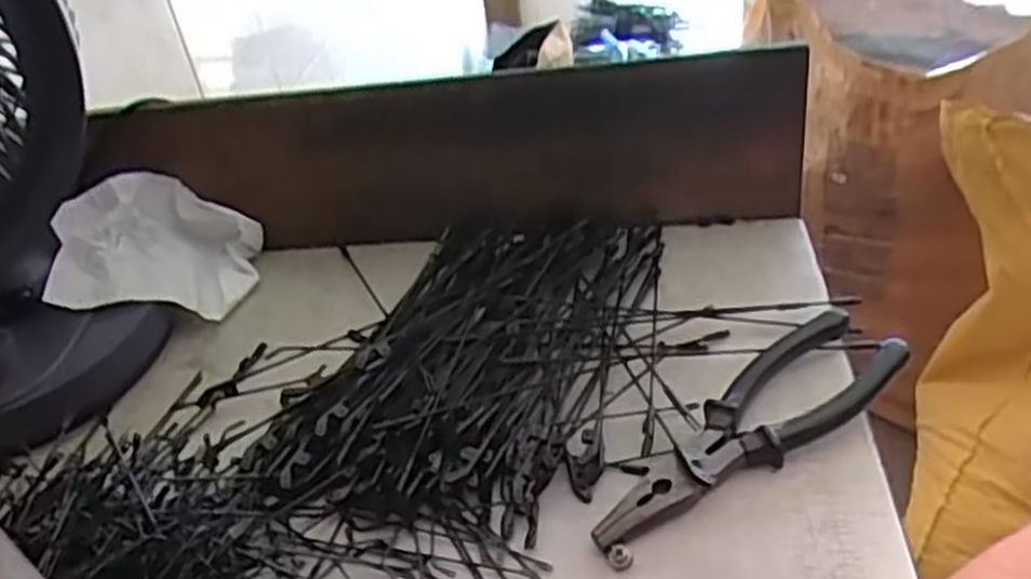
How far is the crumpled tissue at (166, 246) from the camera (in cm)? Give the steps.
Edges: (50, 223), (264, 241)
Real span across the line of sight ≈ 13.6 cm
Apparent span = sqrt((264 - 50)^2 + (241 - 223)^2) = 215 px
Focal length ≈ 870 px
Distance = focal length * real span / apparent span = 870 * 13.6 / 215 = 55.0 cm
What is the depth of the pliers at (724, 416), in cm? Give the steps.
Edges: (592, 540), (896, 337)
Real span across the line of sight ≈ 17.2 cm
Apparent span = sqrt((896 - 592)^2 + (540 - 337)^2) = 366 px
Distance = focal length * real span / apparent span = 870 * 17.2 / 366 = 40.9 cm
